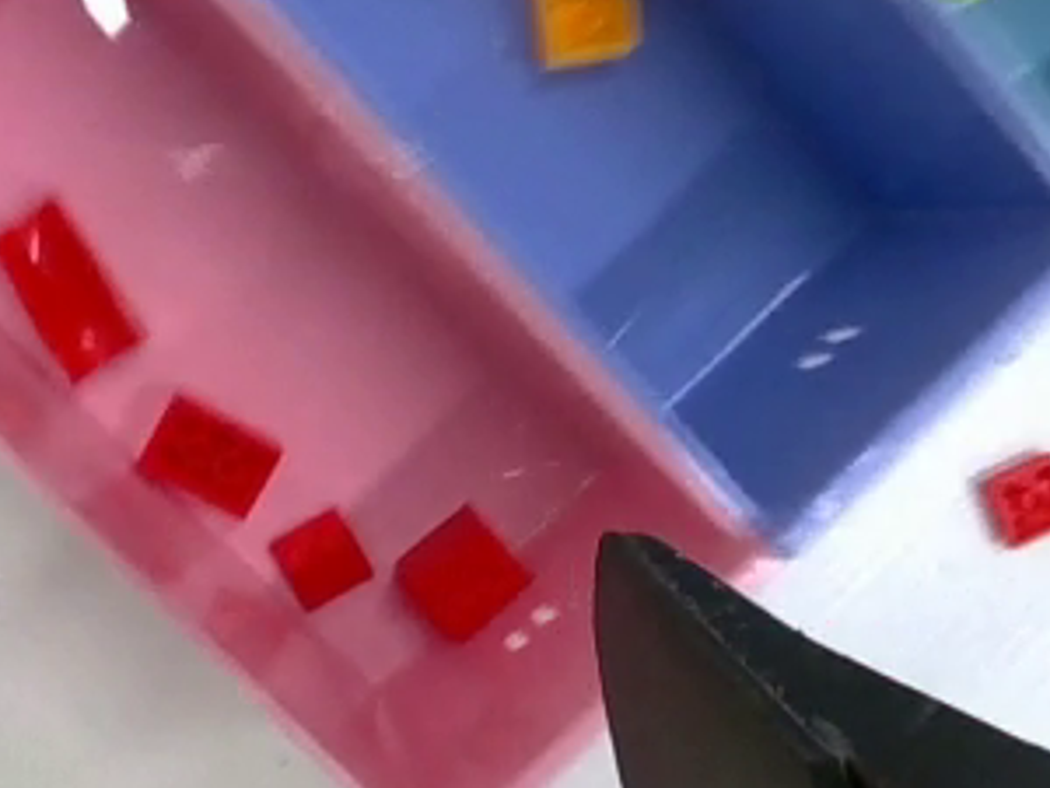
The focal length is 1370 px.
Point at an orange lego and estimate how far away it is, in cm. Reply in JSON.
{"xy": [589, 1], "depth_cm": 26.9}
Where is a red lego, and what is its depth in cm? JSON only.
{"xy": [68, 299], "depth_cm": 26.7}
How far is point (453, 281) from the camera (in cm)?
27.8
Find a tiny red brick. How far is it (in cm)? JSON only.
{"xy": [456, 572], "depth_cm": 27.6}
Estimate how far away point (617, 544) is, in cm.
13.9
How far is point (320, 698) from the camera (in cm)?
24.2
